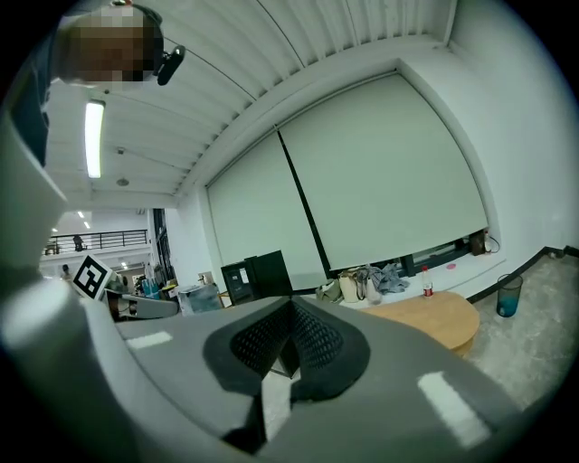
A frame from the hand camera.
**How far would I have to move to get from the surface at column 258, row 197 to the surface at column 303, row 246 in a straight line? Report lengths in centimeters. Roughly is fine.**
88 cm

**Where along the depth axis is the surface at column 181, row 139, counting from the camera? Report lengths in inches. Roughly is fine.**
57 in

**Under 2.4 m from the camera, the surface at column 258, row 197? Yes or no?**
yes

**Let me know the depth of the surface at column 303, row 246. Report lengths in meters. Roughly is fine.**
1.51 m

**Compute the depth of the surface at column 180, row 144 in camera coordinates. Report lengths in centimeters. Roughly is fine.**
153 cm

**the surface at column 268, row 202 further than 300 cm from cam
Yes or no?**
no

